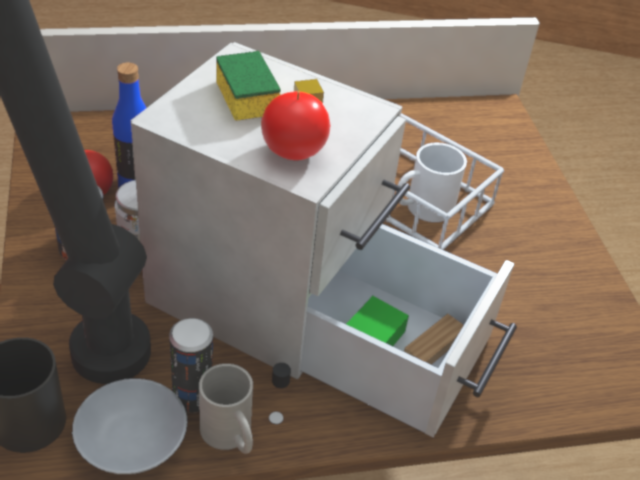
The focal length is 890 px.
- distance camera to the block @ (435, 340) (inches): 49
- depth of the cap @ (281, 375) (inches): 47
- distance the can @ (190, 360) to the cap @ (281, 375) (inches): 6
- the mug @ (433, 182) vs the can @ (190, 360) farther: mug
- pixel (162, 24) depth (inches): 141
